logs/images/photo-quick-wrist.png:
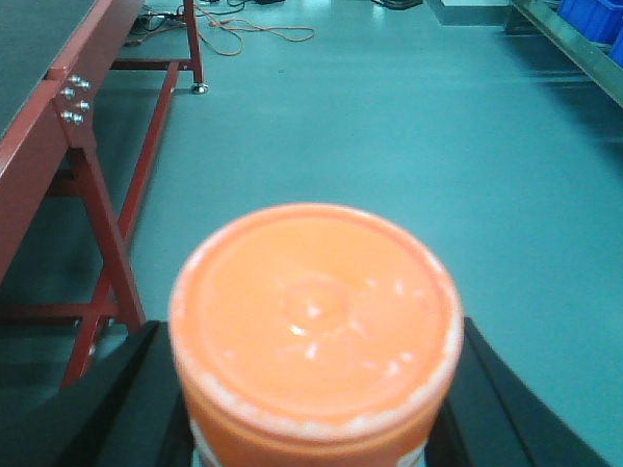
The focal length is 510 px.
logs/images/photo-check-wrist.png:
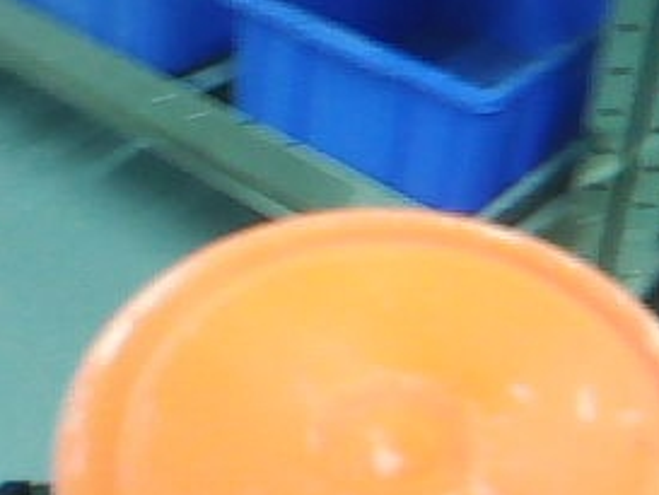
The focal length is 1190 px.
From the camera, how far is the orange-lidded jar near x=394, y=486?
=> It's roughly 0.09 m from the lens.
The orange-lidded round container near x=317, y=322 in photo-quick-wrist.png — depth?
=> 0.09 m, roughly.
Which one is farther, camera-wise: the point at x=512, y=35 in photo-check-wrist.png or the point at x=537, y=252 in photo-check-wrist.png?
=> Probably the point at x=512, y=35 in photo-check-wrist.png.
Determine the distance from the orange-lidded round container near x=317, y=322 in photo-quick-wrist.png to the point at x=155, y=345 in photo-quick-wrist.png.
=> Approximately 0.04 m.
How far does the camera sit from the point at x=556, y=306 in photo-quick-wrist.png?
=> Its depth is about 1.49 m.
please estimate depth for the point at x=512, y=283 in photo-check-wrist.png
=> Approximately 0.10 m.
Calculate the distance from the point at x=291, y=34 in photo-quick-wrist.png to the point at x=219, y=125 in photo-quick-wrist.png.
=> Close to 0.90 m.
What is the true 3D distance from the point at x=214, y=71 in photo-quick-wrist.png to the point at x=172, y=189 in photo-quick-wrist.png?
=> 0.86 m
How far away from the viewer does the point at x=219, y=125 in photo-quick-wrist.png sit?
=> Looks like 2.07 m.
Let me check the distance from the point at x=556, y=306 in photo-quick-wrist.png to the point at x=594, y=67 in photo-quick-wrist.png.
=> Roughly 1.00 m in a straight line.
